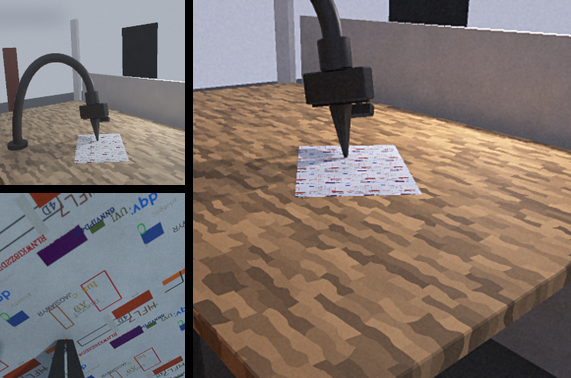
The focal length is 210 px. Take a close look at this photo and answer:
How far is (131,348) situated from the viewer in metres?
0.12

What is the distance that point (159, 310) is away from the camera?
0.352 ft

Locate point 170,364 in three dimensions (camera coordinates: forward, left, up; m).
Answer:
(0.139, -0.047, -0.047)

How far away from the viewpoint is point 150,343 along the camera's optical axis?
0.396 feet

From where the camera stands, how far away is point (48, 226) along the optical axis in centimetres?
6.7

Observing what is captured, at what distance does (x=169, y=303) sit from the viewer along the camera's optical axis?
4.18 inches

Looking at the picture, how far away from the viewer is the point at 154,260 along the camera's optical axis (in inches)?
3.50

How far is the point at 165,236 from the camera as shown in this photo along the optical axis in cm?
8.4

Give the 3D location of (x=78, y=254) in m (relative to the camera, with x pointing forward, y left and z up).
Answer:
(0.077, 0.005, 0.011)

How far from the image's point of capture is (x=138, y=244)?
8.2 cm

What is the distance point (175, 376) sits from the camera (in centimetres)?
14.9

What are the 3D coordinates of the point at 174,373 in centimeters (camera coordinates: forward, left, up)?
(14.6, -5.2, -5.5)
